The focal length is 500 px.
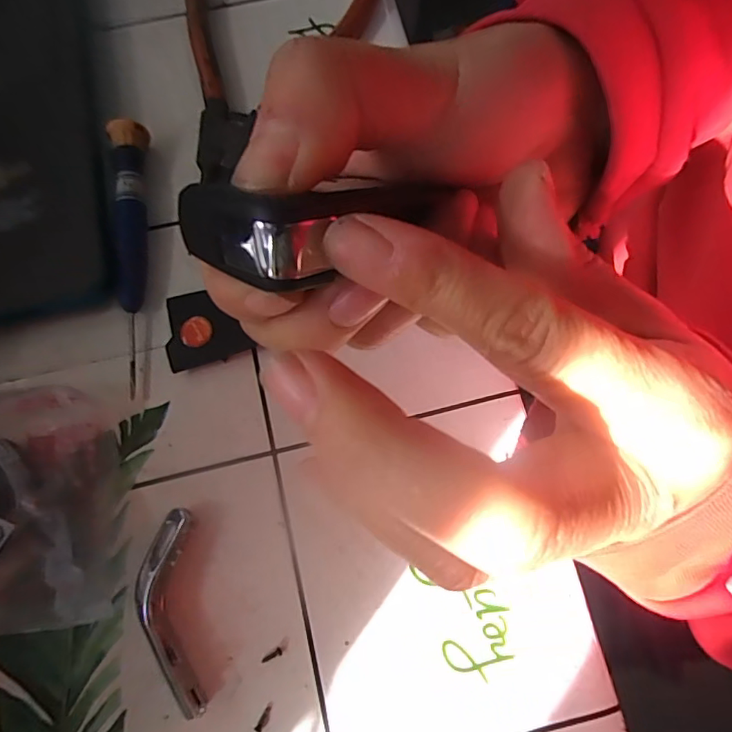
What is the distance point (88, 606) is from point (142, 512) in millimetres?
36

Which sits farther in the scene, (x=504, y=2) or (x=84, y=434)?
(x=504, y=2)

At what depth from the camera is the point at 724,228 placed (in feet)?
0.593

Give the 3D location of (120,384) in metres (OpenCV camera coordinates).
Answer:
(-0.103, 0.008, 0.215)

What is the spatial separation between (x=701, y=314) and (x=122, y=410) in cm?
23.9

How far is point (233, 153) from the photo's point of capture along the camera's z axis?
0.233 m

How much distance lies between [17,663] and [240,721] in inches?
3.41

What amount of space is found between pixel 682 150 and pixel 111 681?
0.906 ft

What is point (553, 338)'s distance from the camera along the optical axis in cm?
9.4

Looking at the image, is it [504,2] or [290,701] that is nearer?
[290,701]

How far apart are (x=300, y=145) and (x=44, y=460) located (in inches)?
7.07

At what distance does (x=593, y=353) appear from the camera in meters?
0.093

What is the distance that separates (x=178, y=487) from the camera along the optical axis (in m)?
0.202

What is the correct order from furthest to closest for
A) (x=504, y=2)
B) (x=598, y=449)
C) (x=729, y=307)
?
(x=504, y=2) → (x=729, y=307) → (x=598, y=449)

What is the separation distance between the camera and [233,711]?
18.0 cm

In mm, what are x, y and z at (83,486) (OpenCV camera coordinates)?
(-112, 48, 203)

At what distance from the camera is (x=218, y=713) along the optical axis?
0.590 feet

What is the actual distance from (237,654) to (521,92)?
0.666 ft

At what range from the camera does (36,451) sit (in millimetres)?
205

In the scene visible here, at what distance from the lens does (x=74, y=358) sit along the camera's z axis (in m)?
0.218

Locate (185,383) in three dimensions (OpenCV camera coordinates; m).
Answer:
(-0.075, 0.007, 0.211)

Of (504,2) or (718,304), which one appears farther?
(504,2)

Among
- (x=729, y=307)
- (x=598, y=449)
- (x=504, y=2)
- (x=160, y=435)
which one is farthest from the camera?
(x=504, y=2)
